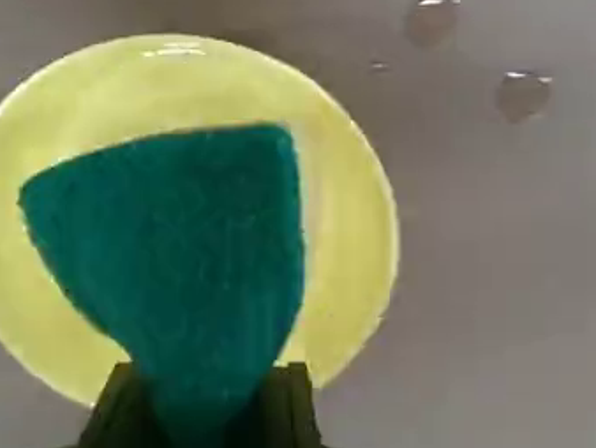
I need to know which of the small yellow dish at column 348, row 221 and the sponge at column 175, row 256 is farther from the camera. the small yellow dish
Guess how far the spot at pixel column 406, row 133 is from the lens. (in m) It's about 0.224 meters away.
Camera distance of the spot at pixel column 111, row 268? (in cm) 12.2 centimeters.
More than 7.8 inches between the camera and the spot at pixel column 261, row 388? no
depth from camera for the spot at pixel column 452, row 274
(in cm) The camera is 24.8 centimeters from the spot at pixel column 452, row 274.
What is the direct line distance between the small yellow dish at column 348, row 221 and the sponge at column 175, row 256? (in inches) Around 3.0 inches, point to point.
